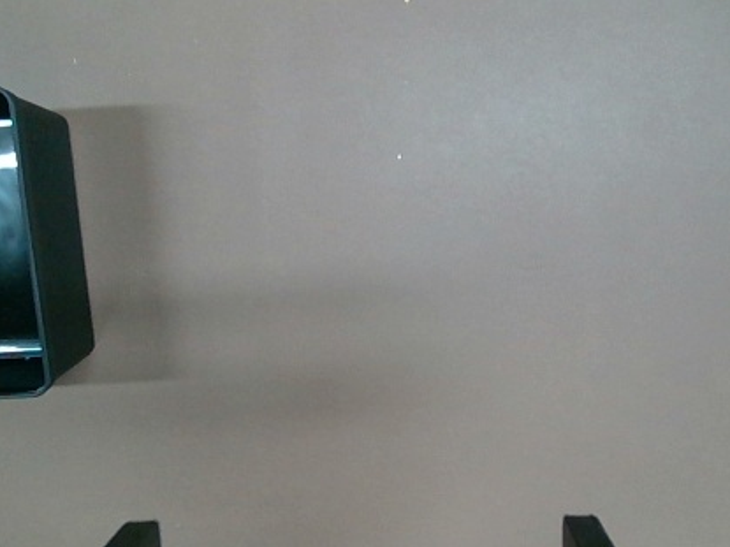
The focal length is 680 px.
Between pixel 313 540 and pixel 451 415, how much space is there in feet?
0.597

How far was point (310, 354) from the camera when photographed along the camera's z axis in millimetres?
634

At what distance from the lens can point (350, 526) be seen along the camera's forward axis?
65.2 centimetres

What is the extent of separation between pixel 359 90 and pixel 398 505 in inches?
15.22

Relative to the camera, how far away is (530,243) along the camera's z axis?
605 mm

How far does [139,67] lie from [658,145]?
0.463 metres

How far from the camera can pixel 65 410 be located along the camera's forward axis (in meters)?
0.659

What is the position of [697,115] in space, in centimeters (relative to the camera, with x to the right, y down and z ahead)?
(29.2, -13.9, 57.9)

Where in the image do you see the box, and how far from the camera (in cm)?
(36,227), 54.7 cm

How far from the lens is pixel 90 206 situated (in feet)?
2.076

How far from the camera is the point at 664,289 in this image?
60.0cm

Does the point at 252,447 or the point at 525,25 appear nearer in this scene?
the point at 525,25

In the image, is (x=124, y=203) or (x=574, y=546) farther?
(x=124, y=203)

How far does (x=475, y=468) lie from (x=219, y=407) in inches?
9.79

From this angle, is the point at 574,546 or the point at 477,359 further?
the point at 477,359

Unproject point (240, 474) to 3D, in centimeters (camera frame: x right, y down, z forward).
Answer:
(-11.8, 19.1, 65.3)

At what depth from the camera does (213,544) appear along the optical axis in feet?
2.181

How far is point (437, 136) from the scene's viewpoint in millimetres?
600
